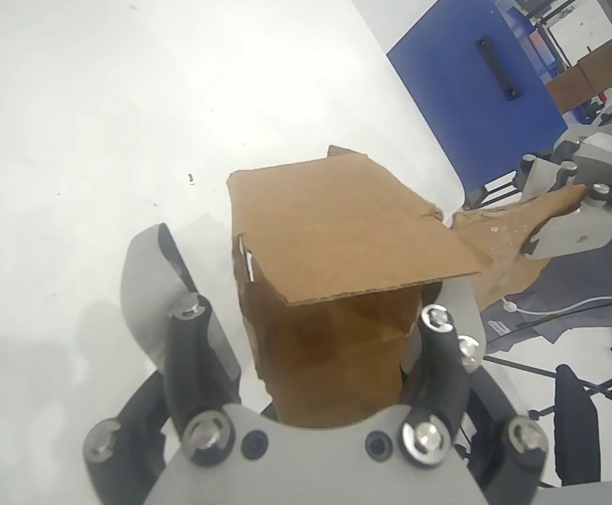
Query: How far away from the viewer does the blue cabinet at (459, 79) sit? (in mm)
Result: 582 millimeters.
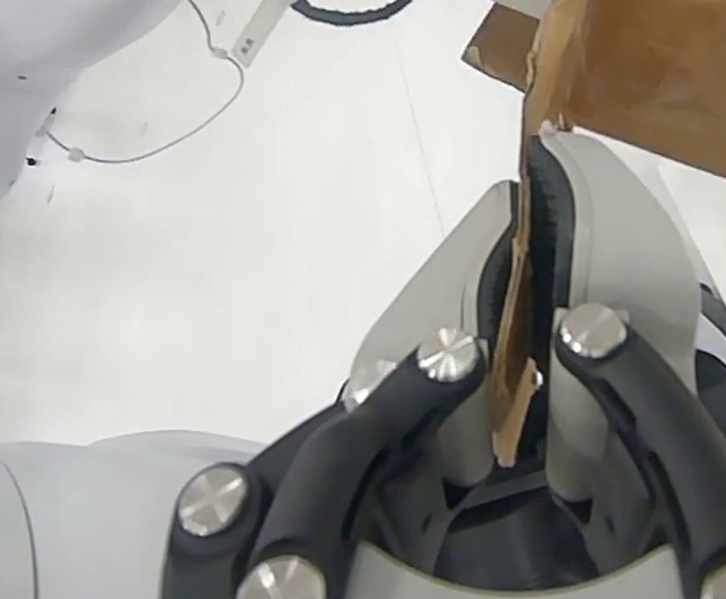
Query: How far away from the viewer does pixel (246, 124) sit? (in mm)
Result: 2513 millimeters.
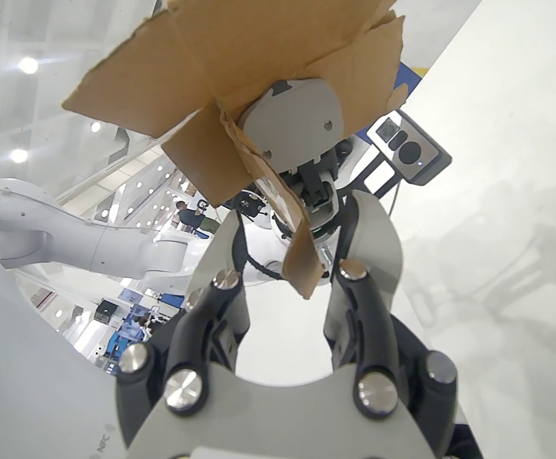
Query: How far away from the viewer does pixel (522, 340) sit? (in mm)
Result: 211 millimeters.
